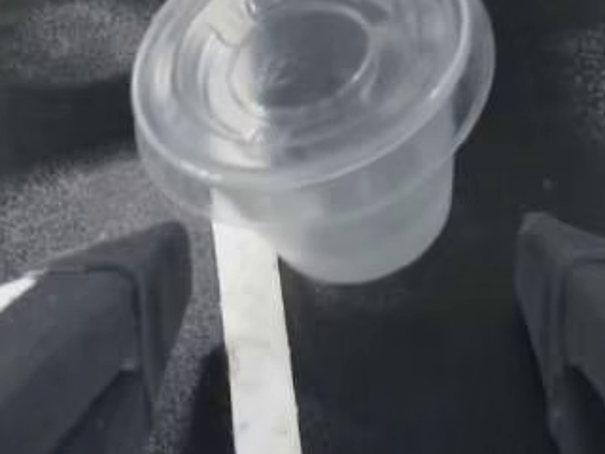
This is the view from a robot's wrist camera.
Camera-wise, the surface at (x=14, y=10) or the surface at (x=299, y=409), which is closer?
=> the surface at (x=299, y=409)
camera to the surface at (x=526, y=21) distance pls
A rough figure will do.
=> 18 centimeters
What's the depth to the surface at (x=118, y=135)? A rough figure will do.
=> 18 centimeters
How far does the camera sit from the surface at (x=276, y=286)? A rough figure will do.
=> 17 centimeters
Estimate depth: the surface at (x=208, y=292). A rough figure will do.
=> 17 centimeters
